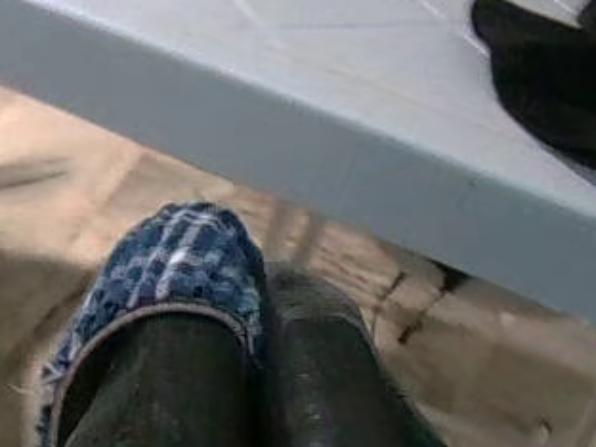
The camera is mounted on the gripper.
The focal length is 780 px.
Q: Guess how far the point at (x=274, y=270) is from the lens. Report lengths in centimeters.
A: Roughly 8.6 cm from the viewpoint.
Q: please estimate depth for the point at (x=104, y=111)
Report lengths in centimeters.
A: Roughly 29.4 cm from the viewpoint.
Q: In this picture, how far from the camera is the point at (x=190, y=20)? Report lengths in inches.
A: Depth: 12.1 in.
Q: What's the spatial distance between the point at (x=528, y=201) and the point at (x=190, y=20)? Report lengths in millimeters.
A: Just about 143 mm.
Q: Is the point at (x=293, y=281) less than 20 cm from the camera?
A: Yes.
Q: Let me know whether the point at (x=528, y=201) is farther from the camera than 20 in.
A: No.
